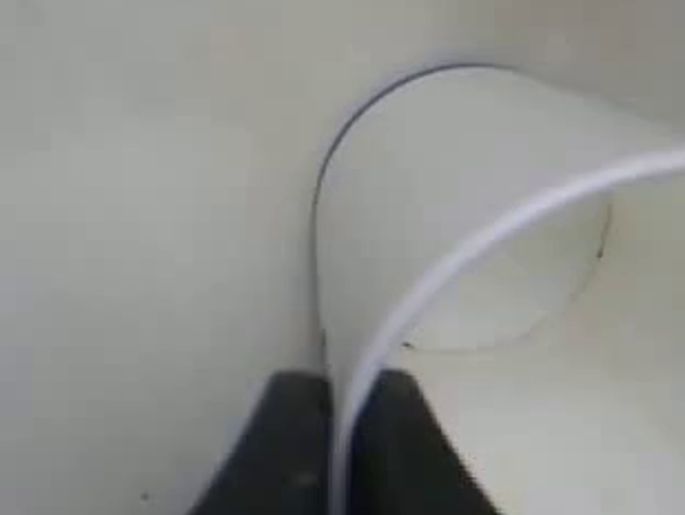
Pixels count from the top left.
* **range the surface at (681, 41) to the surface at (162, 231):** 94 mm
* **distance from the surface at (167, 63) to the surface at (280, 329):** 52 mm
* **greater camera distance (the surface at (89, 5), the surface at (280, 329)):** The surface at (280, 329)
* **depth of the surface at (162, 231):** 185 mm
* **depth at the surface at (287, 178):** 184 mm
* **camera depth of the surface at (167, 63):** 173 mm
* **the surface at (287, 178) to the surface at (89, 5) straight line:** 43 mm
